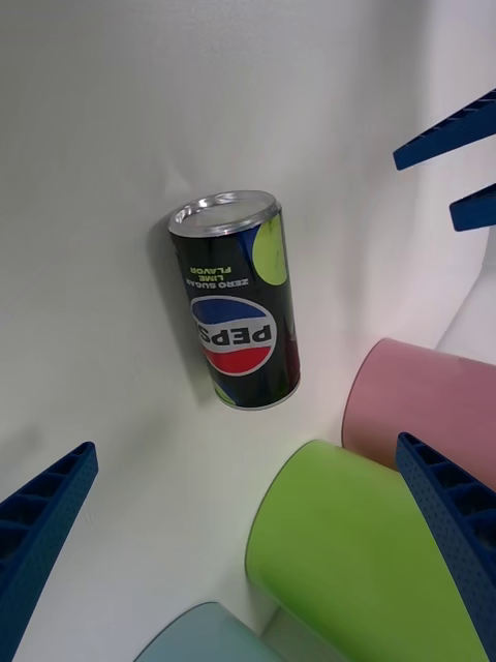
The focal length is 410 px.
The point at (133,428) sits 21.2 cm from the camera.
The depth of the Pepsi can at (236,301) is 18.2 cm.
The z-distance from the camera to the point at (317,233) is 30.5 cm.
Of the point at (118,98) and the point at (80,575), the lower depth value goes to the point at (118,98).
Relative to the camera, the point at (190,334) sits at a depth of 22.8 cm.
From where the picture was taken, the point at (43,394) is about 16.9 cm away.
